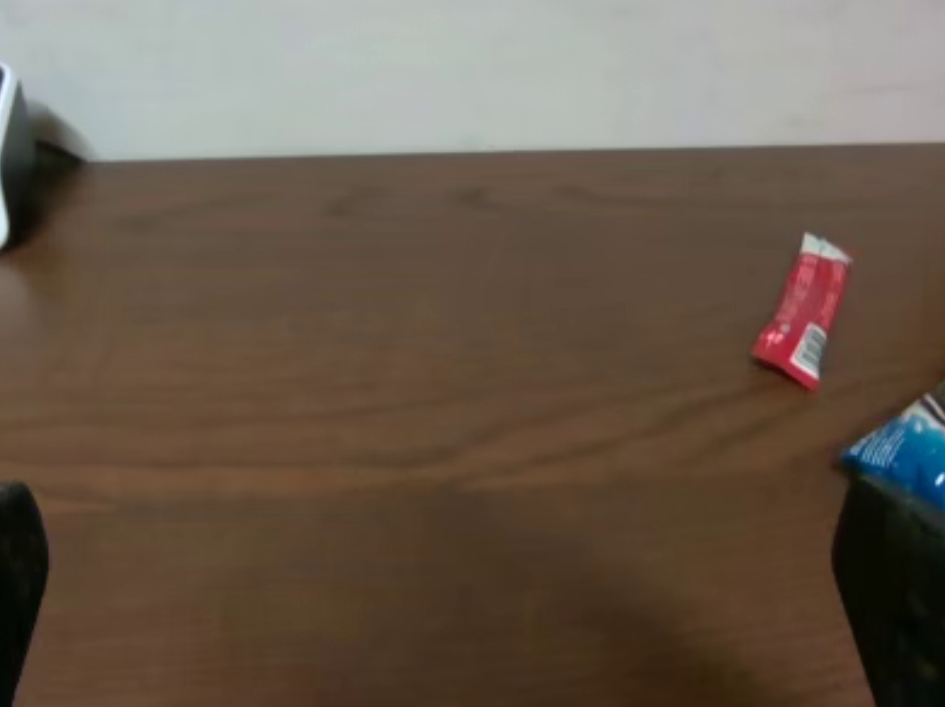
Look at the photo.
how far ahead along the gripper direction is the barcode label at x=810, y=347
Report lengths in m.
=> 0.276m
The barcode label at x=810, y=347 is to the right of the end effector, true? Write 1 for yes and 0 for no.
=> 1
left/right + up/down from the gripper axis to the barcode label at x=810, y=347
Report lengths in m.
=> 0.192m to the right, 0.131m down
